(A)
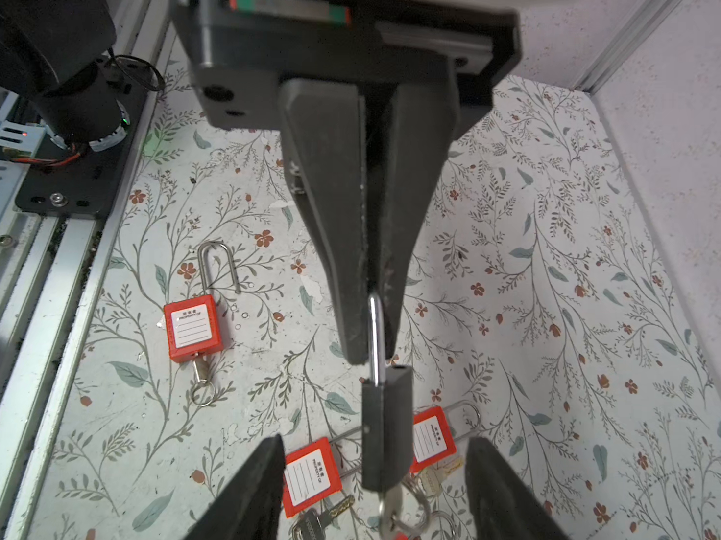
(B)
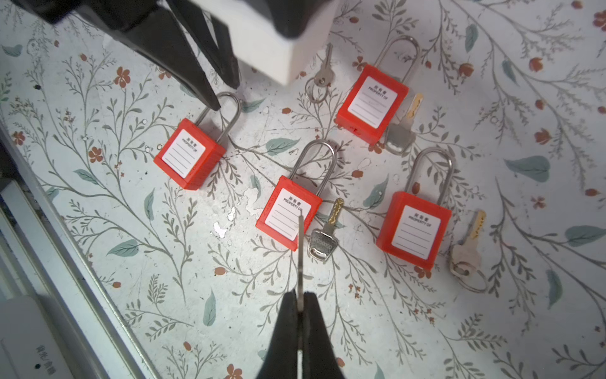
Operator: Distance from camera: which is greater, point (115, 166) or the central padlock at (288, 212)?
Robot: Point (115, 166).
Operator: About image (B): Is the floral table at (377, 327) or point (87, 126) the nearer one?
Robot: The floral table at (377, 327).
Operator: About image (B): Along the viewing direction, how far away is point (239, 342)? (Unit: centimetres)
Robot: 19 centimeters.
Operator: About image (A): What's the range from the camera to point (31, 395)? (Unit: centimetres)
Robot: 26 centimeters.
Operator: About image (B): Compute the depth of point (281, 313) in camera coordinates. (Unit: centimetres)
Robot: 8 centimeters.
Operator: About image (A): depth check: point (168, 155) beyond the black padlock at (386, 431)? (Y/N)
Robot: Y.
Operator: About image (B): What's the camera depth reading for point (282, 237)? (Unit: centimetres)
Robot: 17 centimeters.
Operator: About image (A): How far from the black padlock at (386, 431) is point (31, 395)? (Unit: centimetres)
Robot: 31 centimeters.
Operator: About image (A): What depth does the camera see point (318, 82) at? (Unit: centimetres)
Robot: 9 centimeters.
